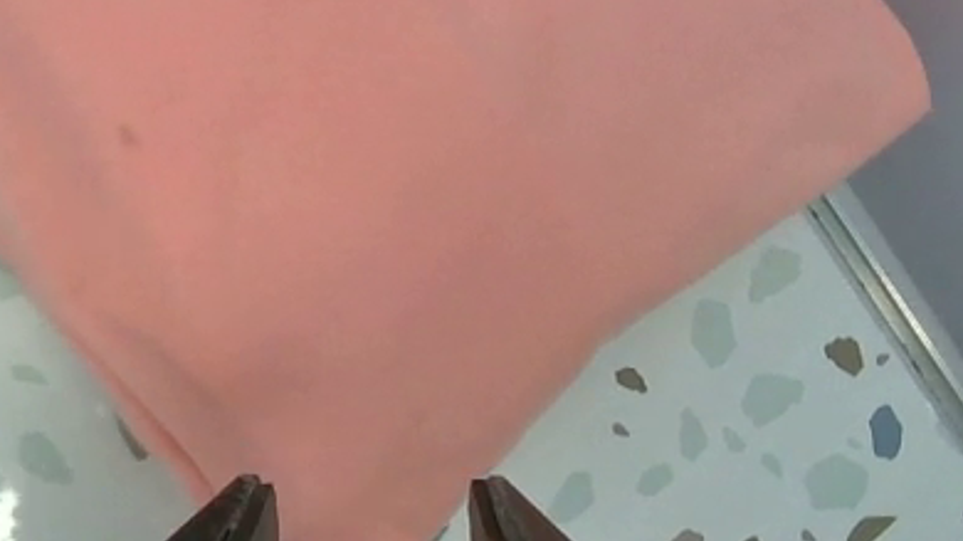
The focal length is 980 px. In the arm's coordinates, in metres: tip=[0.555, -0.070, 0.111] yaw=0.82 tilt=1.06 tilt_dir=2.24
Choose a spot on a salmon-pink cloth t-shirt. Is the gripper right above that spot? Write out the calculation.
Salmon-pink cloth t-shirt: at (344, 90)
Spot straight below the gripper: (292, 513)
Gap right in the image ≈ 0.008 m
Gap up in the image ≈ 0.095 m
Image right, in the arm's axes = (cos(yaw), sin(yaw)) = (cos(0.82), sin(0.82)) = (0.682, 0.731)
Image up, in the arm's axes = (-sin(yaw), cos(yaw)) = (-0.731, 0.682)
Move = gap right * image right + gap up * image up = 0.008 * (0.682, 0.731) + 0.095 * (-0.731, 0.682) = (-0.064, 0.071) m
New position = tip + move = (0.555, -0.070) + (-0.064, 0.071) = (0.491, 0.001) m
Length of the move = sqrt((-0.064)^2 + 0.071^2) = 0.096 m
Lined up (within 0.02 m)? 0.096 >= 0.02, so no
